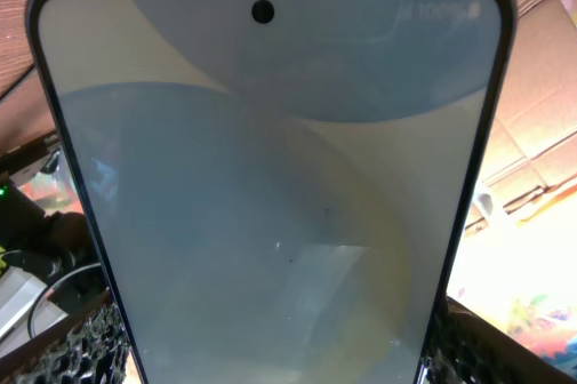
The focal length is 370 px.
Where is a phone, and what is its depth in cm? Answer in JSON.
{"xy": [274, 102], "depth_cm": 6.5}
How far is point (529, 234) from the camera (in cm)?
99.4
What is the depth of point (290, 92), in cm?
6.4
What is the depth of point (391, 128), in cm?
6.6
